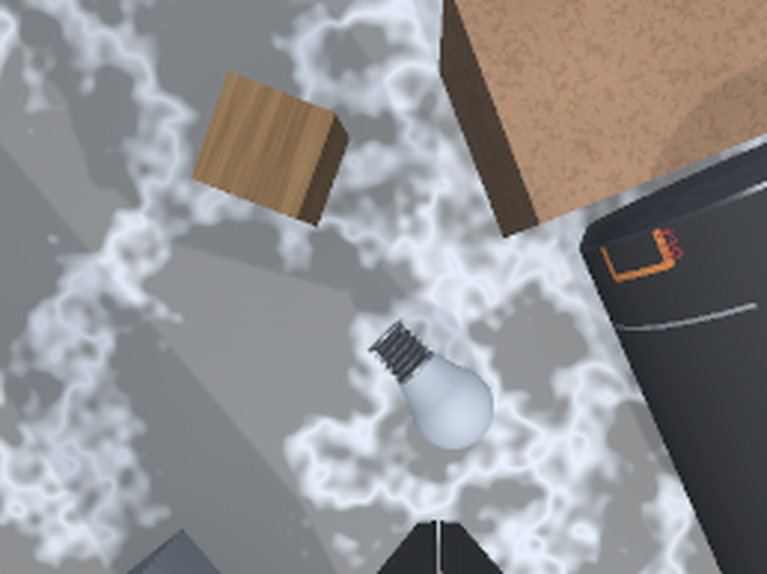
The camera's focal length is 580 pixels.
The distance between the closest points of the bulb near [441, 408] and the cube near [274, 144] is 4 cm.
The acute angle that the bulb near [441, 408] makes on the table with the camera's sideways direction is 47°.
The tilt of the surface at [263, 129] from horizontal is 0°.
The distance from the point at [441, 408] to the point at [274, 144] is 8 cm.
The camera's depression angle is 86°.
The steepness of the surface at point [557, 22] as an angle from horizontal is 0°.
